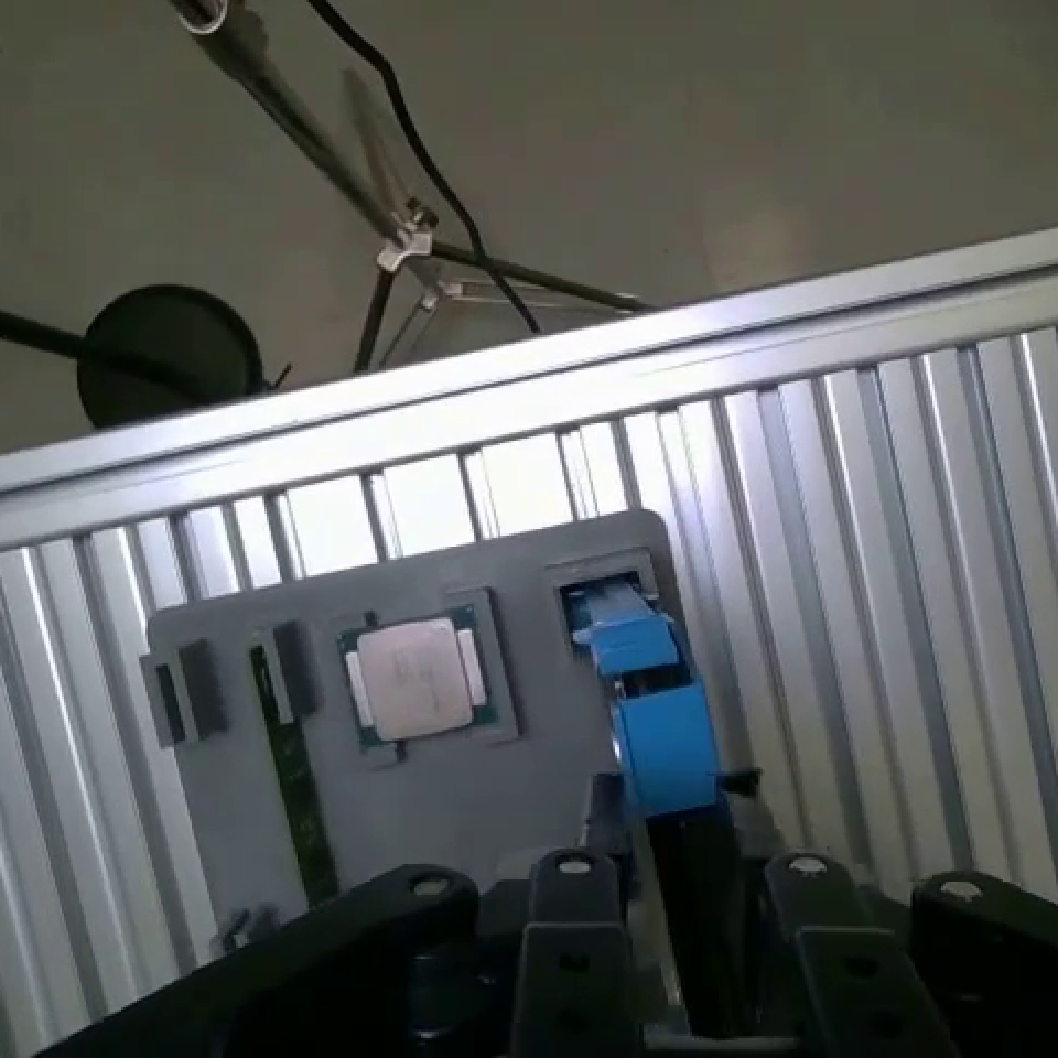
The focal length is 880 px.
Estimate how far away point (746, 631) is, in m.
0.34
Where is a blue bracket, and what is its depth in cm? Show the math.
Pixel: (664, 728)
Edges: (614, 708), (697, 677)
Apparent size = sqrt((697 - 614)^2 + (708 - 677)^2) = 89 px
Actual size: about 2.0 cm
Depth = focal length * actual size / apparent size = 880 * 2.0 / 89 = 19.8 cm
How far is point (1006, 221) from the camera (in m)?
1.14
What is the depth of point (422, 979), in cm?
9.6
